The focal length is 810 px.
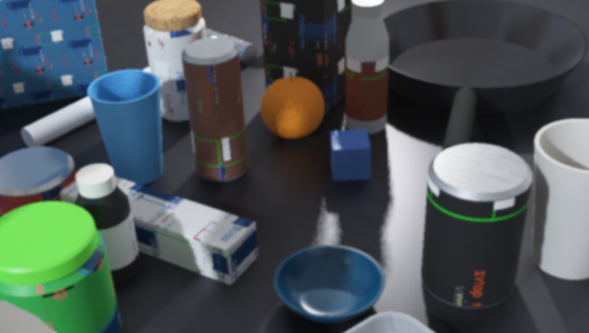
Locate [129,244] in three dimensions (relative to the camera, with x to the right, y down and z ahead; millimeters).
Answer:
(-138, 65, 667)

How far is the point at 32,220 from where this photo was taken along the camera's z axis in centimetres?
58.1

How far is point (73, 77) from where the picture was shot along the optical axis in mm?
951

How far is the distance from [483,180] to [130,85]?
0.38m

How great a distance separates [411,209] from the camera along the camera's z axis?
0.75m

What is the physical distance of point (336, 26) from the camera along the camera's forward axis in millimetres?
871

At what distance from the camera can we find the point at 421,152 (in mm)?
830

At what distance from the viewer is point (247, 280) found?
0.67 m

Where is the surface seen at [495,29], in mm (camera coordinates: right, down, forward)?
(249, -169, 1034)

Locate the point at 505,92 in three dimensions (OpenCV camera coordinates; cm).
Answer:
(21.6, -7.5, 85.3)

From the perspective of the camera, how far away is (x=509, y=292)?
0.64m

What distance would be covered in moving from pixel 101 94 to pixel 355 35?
257 mm

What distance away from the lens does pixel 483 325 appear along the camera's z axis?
2.039 feet

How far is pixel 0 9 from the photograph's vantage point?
888 millimetres
